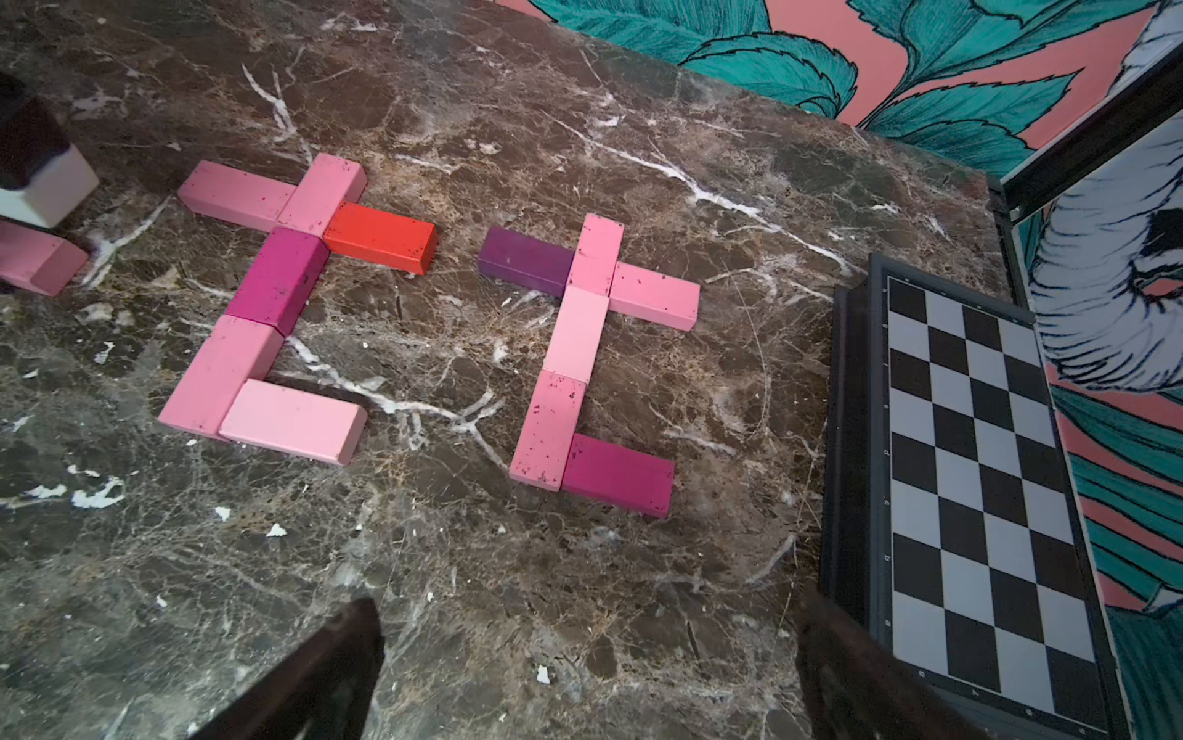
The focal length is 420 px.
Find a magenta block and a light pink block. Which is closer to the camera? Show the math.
Magenta block: pixel (273, 294), depth ≈ 23.8 cm
Light pink block: pixel (277, 417), depth ≈ 21.5 cm
Depths: 21.5 < 23.8
Answer: light pink block
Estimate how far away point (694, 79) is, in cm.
39.4
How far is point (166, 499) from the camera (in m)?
0.206
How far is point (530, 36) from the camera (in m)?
0.379
